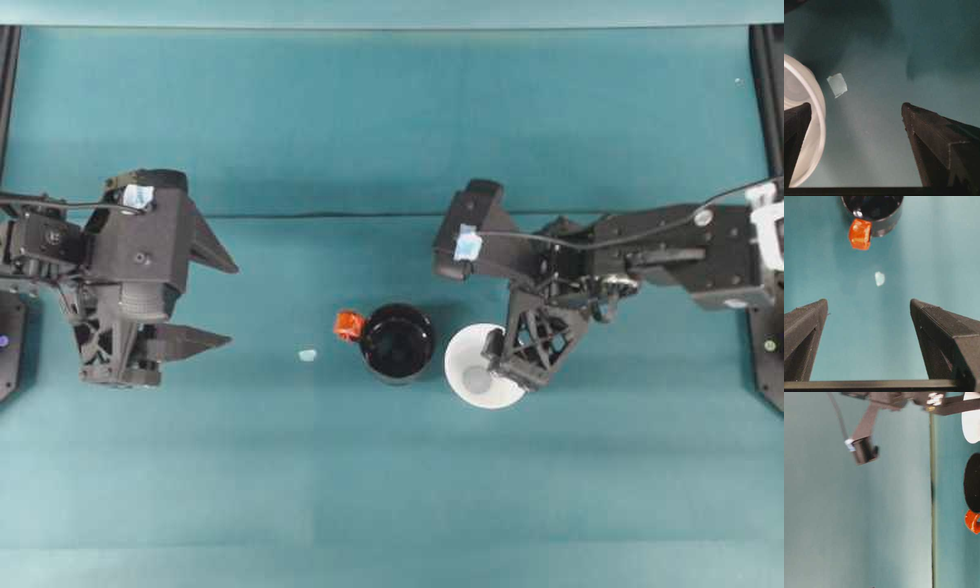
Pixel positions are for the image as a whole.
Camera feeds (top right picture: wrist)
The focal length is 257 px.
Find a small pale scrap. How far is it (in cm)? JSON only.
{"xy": [837, 85], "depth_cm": 19.2}
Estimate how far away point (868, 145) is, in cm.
20.6
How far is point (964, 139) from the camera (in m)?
0.071
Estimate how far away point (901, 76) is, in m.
0.186
